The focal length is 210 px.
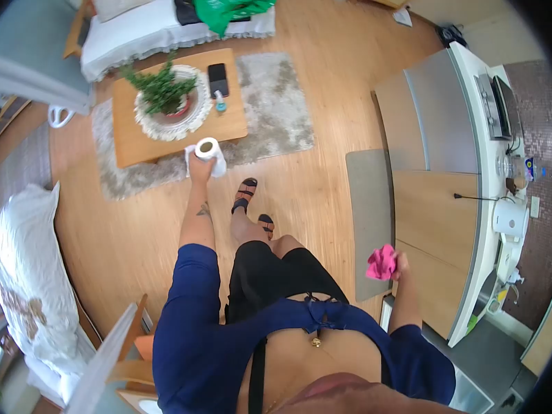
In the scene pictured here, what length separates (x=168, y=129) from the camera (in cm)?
73.7

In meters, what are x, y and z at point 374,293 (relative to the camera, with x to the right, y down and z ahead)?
(0.813, 0.685, 1.487)

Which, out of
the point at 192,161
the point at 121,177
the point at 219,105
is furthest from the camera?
the point at 121,177

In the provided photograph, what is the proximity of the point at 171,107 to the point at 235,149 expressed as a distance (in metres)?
0.51

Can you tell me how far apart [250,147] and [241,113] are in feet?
1.20

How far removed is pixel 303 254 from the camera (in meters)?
0.74

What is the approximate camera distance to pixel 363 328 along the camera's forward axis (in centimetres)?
24.5

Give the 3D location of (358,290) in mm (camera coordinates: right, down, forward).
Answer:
(640, 627, 1453)

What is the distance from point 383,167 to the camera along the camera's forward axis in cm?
132.1

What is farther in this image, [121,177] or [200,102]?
[121,177]

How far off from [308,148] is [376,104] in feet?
1.97

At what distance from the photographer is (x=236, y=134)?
79.3 cm

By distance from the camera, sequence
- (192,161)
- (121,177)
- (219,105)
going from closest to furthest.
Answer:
(192,161)
(219,105)
(121,177)

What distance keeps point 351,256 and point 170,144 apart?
129.9 centimetres

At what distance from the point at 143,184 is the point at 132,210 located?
186mm

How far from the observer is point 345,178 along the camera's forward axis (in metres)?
1.31

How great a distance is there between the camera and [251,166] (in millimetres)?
1194

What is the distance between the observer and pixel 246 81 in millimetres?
1099

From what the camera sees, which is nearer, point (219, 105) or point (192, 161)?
point (192, 161)

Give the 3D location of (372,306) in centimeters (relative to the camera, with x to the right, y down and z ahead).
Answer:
(81.6, 80.9, 148.7)

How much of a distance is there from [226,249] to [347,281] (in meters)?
0.89

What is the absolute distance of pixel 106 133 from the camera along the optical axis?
3.154 ft
